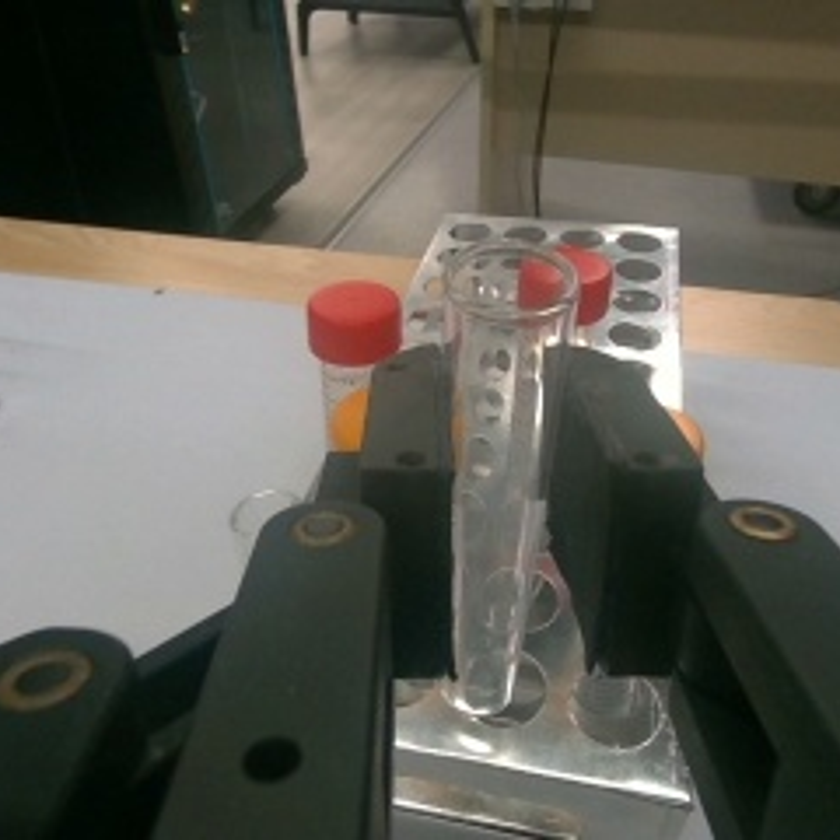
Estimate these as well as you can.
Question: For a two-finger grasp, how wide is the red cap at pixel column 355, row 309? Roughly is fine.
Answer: It's about 2 centimeters across.

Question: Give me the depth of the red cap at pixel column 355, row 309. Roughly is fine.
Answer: Approximately 17 centimeters.

